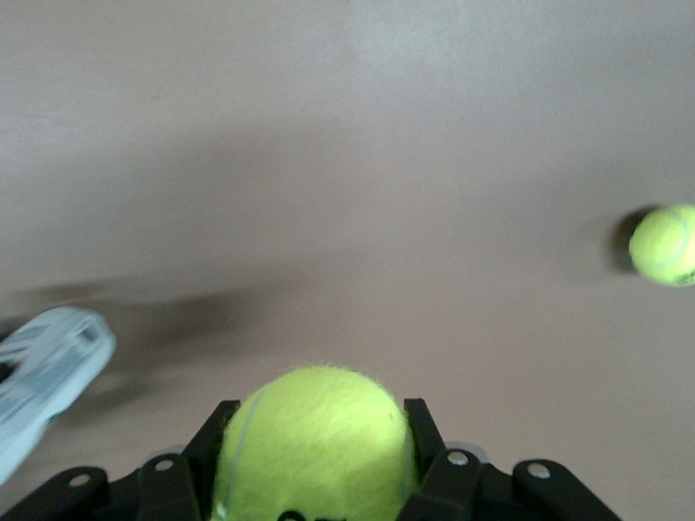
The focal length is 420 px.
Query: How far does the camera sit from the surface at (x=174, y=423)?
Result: approximately 0.439 meters
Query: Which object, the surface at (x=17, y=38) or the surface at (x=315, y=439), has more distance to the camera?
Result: the surface at (x=17, y=38)
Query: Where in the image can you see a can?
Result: I don't see the can anywhere in the frame.
